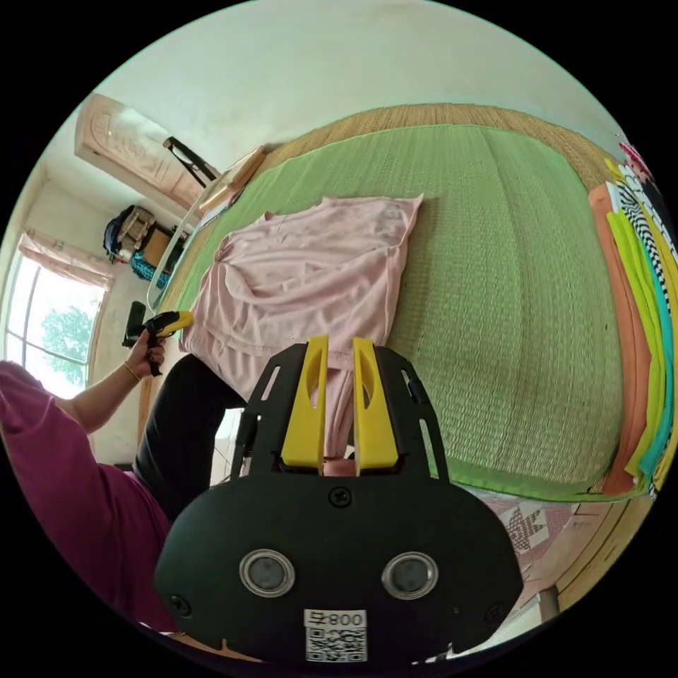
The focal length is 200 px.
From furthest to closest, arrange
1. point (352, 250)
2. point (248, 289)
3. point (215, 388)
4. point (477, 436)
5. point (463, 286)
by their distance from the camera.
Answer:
point (215, 388) → point (248, 289) → point (352, 250) → point (463, 286) → point (477, 436)

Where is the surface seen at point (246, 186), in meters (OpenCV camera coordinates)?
(-0.523, -0.873, 0.815)

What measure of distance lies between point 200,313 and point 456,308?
714 mm

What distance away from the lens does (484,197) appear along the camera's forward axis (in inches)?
10.27

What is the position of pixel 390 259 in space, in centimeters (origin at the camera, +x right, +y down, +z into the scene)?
(7.7, -13.3, 28.6)

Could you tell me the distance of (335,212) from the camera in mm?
404

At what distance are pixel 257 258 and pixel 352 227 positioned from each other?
11.54 inches

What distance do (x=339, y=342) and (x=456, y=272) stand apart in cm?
21.1

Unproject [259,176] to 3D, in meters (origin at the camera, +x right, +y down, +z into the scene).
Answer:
(-0.434, -0.891, 0.775)

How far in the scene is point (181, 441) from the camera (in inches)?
17.06

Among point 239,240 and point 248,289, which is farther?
point 239,240

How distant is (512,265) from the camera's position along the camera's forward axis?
0.727ft

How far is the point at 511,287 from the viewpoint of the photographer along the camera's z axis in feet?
0.716

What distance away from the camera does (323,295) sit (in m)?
0.340

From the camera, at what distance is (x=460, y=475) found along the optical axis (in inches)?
7.57

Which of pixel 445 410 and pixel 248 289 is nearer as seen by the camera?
pixel 445 410

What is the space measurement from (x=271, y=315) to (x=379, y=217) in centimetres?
28.9

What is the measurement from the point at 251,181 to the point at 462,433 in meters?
1.365

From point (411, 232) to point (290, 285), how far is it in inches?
10.19

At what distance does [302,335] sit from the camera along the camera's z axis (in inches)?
12.99

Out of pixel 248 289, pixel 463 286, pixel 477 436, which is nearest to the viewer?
pixel 477 436

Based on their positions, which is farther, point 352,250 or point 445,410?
point 352,250

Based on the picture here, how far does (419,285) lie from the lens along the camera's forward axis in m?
0.287
